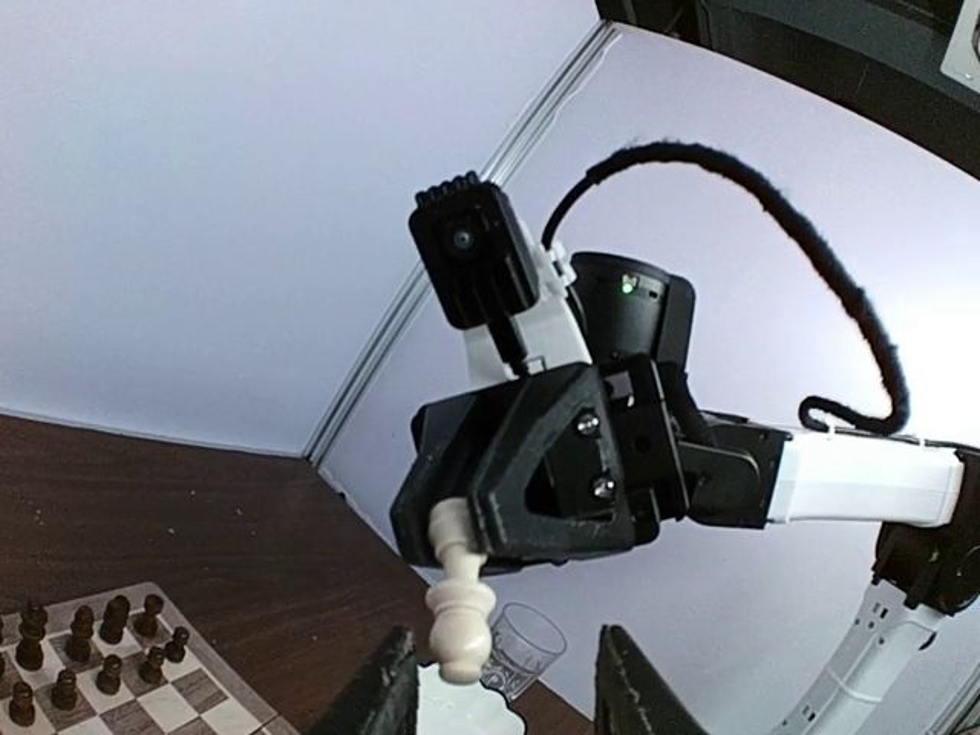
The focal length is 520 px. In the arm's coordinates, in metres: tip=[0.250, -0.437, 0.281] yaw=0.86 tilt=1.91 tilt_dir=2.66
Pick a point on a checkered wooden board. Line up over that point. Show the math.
Checkered wooden board: at (202, 697)
Where the gripper would land: (502, 657)
Error right in the picture ≈ -0.083 m
Error up in the picture ≈ 0.158 m (measured parallel to the ground, though from here the point appears below the landing spot)
Picture right, in the arm's axes = (cos(yaw), sin(yaw)) = (cos(0.86), sin(0.86)) = (0.652, 0.758)
Picture up, in the arm's axes = (-sin(yaw), cos(yaw)) = (-0.758, 0.652)
Move = error right × picture right + error up × picture up = -0.083 × (0.652, 0.758) + 0.158 × (-0.758, 0.652) = (-0.174, 0.040) m
Target = tip + move = (0.250, -0.437) + (-0.174, 0.040) = (0.076, -0.397) m
Distance to move = √((-0.174)² + 0.040²) = 0.179 m
Already lined up (within 0.02 m)? 0.179 ≥ 0.02, so no
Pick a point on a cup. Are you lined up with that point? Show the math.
Cup: at (529, 642)
Where the gripper would land: (502, 657)
Error right in the picture ≈ 0.138 m
Error up in the picture ≈ 0.389 m
Picture right, in the arm's axes = (cos(yaw), sin(yaw)) = (cos(0.86), sin(0.86)) = (0.652, 0.758)
Picture up, in the arm's axes = (-sin(yaw), cos(yaw)) = (-0.758, 0.652)
Move = error right × picture right + error up × picture up = 0.138 × (0.652, 0.758) + 0.389 × (-0.758, 0.652) = (-0.205, 0.358) m
Target = tip + move = (0.250, -0.437) + (-0.205, 0.358) = (0.045, -0.079) m
Distance to move = √((-0.205)² + 0.358²) = 0.413 m
Lined up (within 0.02 m)? 0.413 ≥ 0.02, so no
